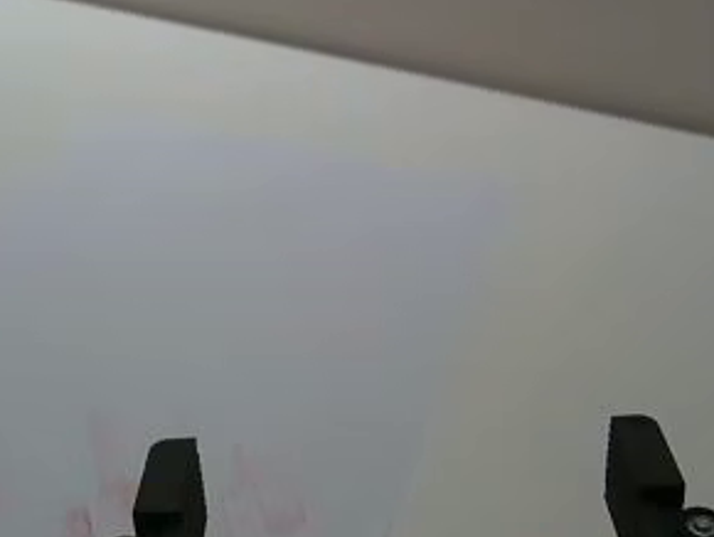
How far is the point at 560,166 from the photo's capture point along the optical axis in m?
0.46

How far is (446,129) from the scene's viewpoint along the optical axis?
1.592 feet

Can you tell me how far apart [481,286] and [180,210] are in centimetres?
13.4

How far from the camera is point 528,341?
0.37 metres

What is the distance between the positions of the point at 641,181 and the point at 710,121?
6.8 cm

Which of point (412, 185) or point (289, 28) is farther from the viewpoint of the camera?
point (289, 28)

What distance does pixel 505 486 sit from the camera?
1.030ft

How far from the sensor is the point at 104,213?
1.371 ft

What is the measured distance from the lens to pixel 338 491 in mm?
307

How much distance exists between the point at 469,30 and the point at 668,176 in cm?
13.3

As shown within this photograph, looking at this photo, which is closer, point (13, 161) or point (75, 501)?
point (75, 501)

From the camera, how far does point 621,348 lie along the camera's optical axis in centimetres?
36.7

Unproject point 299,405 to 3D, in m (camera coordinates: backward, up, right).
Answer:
(-0.335, -0.046, -0.019)

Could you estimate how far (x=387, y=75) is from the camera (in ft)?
1.73

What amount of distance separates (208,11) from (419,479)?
1.151ft

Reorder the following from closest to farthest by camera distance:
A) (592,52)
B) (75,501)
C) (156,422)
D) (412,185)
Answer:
(75,501)
(156,422)
(412,185)
(592,52)

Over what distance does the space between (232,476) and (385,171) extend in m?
0.19

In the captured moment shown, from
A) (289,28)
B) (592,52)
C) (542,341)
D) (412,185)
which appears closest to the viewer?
(542,341)

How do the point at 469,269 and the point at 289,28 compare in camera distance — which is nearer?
the point at 469,269

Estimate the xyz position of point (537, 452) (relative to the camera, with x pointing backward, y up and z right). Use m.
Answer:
(-0.326, -0.061, 0.060)

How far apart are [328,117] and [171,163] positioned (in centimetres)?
8.7

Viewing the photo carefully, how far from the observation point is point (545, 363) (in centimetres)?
36.0

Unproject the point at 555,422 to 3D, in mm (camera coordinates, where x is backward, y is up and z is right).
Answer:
(-337, -53, 68)
